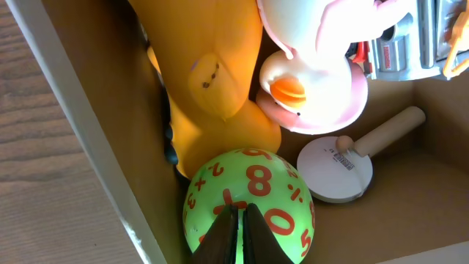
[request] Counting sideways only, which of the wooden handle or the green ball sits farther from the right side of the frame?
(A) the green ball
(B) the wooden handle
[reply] (A) the green ball
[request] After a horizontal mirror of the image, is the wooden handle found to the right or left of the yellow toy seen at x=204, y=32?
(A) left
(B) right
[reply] (A) left
